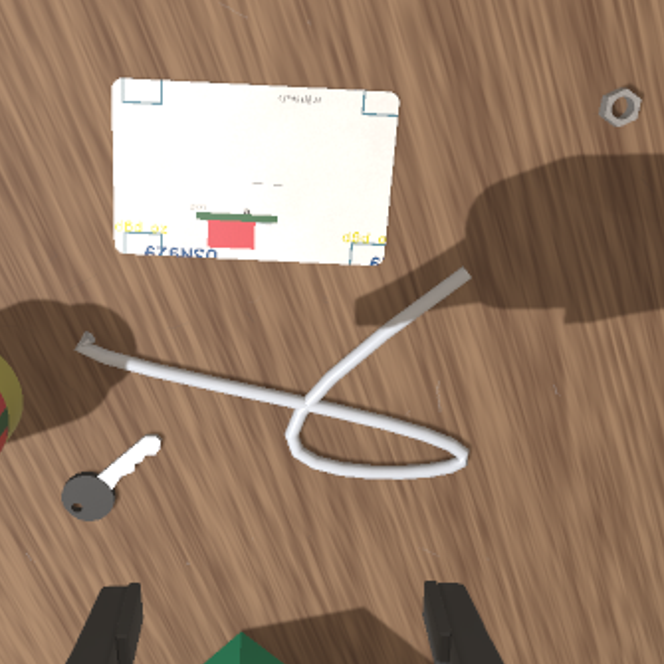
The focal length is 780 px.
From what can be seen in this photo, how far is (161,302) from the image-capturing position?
253 millimetres

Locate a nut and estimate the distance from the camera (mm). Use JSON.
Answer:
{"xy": [627, 113], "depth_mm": 239}

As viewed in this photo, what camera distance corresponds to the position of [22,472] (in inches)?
10.73

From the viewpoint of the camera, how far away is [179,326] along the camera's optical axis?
0.26m

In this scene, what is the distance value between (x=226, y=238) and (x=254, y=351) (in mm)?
40

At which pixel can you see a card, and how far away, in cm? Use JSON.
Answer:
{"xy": [252, 171], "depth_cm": 23.9}

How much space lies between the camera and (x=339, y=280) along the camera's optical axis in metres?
0.26

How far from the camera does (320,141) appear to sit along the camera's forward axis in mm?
237

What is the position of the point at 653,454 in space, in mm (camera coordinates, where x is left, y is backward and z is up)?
(-112, -286, -43)

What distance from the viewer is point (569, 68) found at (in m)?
0.24

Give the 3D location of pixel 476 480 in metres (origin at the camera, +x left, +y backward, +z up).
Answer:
(-0.051, -0.285, -0.052)

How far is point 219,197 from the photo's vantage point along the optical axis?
241mm

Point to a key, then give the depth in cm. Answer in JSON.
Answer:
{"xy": [104, 482], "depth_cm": 27.3}

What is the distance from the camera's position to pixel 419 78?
233 millimetres
